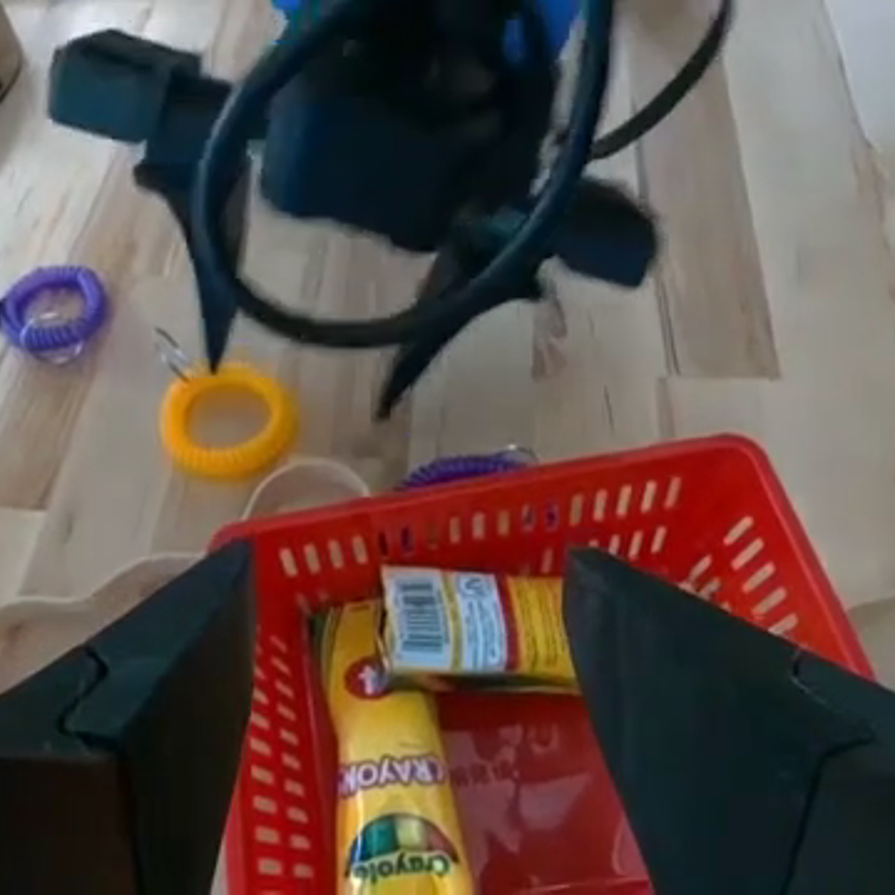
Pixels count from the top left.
Moving 5.5 inches along the pointing direction, do the gripper's fingertips undershoot the small packet?
Options: No | Yes
No
For the yellow crayon box at (391, 796), the stationary target, which direction must the red basket at (543, 791) be moved horizontally in the image?
Options: right | left
left
right or left: the small packet position relative to gripper in the photo?
Options: left | right
right
With the yellow crayon box at (391, 796) as the fixed target, is the small packet moved down or up in the image?
Options: down | up
down
The small packet doesn't move. Which direction in the frame, up or down, does the red basket at (543, 791) have to travel to reach it?
Options: down | up
up
